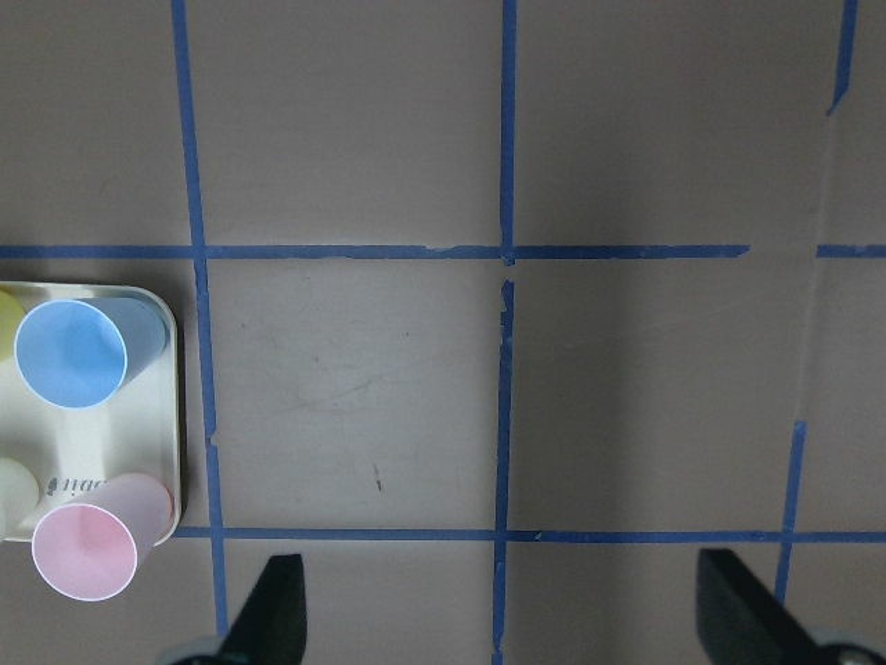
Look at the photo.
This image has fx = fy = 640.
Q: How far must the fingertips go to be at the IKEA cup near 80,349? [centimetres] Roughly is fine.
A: Approx. 44 cm.
